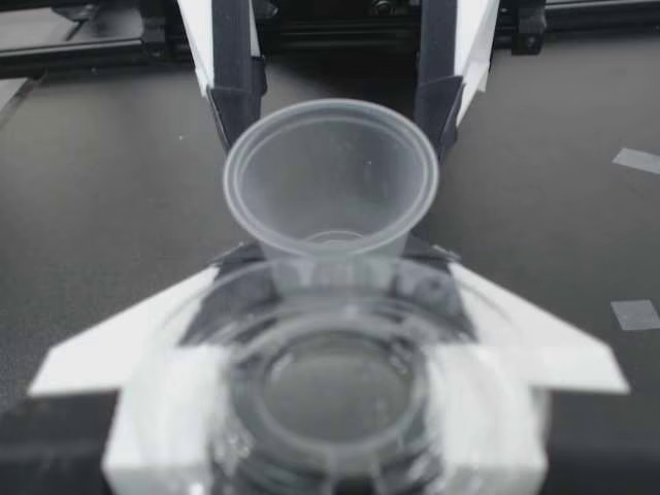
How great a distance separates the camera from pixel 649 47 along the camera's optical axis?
501 mm

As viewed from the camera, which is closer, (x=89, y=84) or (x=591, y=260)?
(x=591, y=260)

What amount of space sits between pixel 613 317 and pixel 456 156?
15.3 cm

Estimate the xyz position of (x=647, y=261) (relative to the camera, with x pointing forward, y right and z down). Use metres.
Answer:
(0.328, 0.160, 0.002)

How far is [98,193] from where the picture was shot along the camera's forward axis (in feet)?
1.380

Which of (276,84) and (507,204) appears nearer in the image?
(507,204)

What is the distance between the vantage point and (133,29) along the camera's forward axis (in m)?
0.635

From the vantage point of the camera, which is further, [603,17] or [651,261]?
[603,17]

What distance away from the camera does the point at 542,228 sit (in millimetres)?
354

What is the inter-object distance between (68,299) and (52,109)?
0.797 feet

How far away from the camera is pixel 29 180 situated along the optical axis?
441mm

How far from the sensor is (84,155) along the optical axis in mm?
461

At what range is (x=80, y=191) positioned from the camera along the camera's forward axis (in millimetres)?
425

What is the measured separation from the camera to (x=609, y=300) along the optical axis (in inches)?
12.21

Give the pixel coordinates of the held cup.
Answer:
(330,180)

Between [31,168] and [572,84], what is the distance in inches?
15.18

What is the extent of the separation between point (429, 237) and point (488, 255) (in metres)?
0.033

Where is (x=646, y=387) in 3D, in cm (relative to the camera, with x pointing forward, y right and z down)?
(27.2, 13.3, 5.4)
